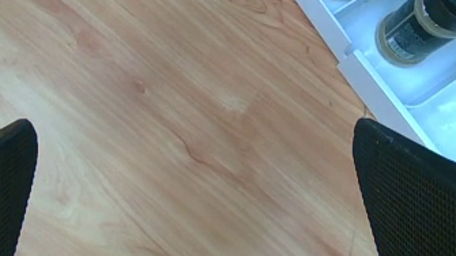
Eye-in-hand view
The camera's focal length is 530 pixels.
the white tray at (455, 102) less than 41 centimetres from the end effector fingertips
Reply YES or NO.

YES

